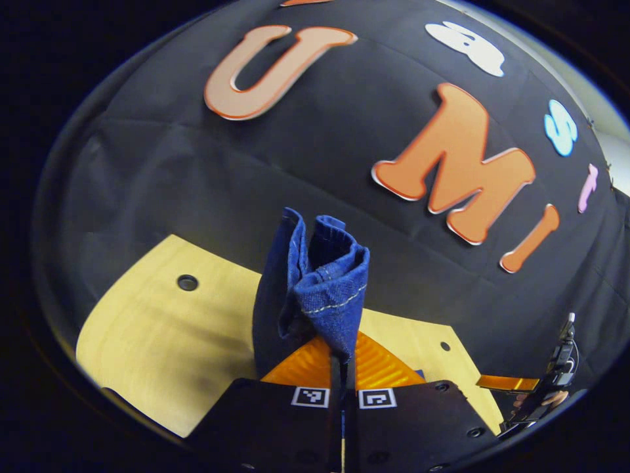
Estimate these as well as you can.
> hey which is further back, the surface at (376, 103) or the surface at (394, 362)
the surface at (376, 103)
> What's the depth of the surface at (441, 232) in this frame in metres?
0.423 m
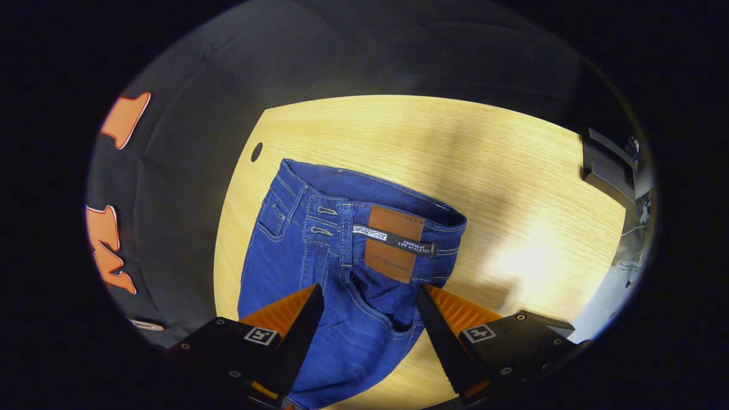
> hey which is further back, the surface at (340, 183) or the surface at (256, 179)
the surface at (256, 179)
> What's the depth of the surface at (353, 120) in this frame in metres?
0.244 m
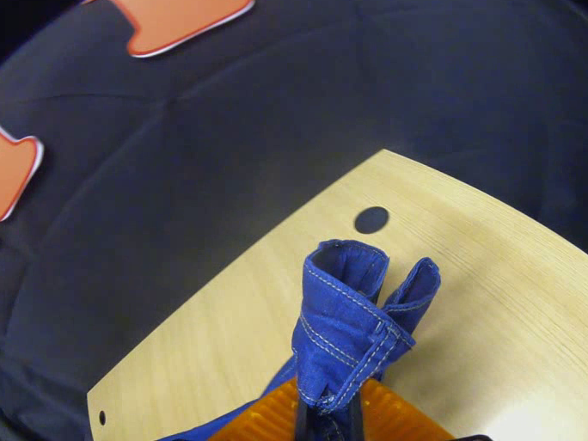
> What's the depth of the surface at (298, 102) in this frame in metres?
0.354 m
